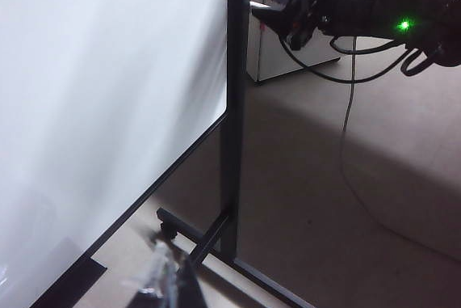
Operator: In which lateral direction, left or right, does the whiteboard at (x=86, y=29) sit relative to the gripper? Use a full sentence.
Robot: Compared with the jaws, the whiteboard at (x=86, y=29) is off to the left.
Operator: If the end effector travels 40 cm straight along where it's pointed, does it stop short of the whiteboard at (x=86, y=29)? Yes or no?
Robot: No
